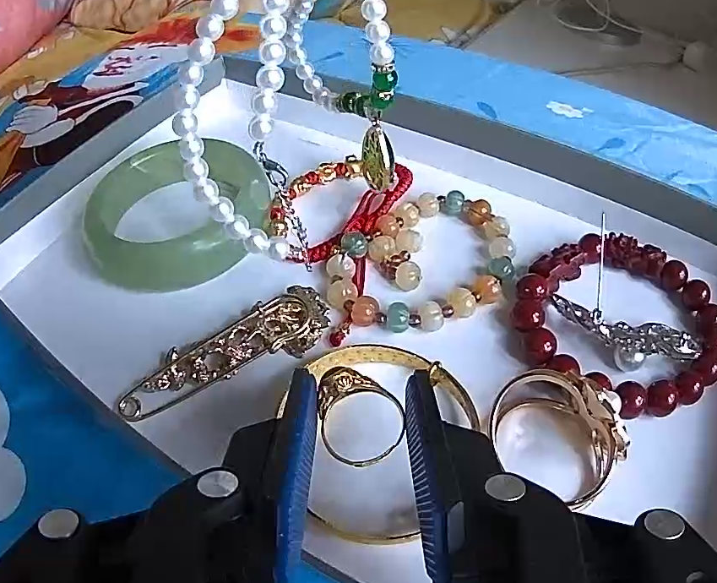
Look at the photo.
The distance from the camera to the point at (466, 447) is 9.5 centimetres.
Measured from the camera, the point at (308, 160) is 23.4 centimetres away.
From the look of it, the point at (450, 159) is 22.0 centimetres from the camera.
The actual distance between the point at (549, 214) and the point at (308, 160) is close to 11.0 centimetres.
The point at (80, 192) sits 21.0 centimetres from the camera.
